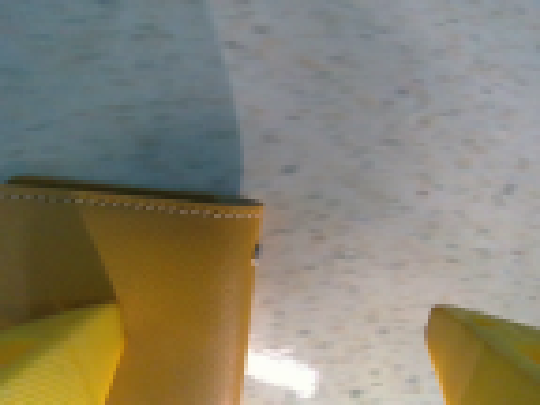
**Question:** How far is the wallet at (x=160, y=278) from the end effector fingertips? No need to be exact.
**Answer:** 34mm.

